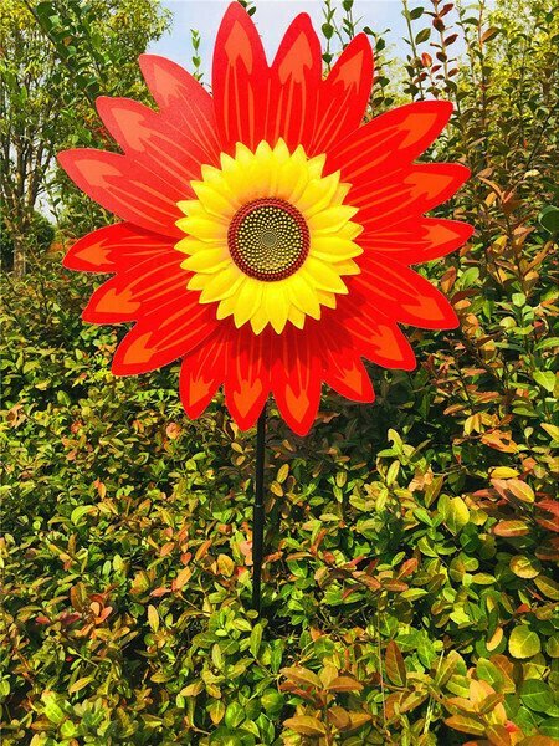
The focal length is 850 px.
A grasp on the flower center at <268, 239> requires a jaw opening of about 7 centimeters.
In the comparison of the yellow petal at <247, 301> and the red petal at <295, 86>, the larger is the red petal.
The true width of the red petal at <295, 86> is 4 centimeters.
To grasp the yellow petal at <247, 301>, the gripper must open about 2 centimeters.
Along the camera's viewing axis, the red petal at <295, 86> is 76 centimeters out.
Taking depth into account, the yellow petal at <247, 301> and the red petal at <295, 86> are 20 centimeters apart.
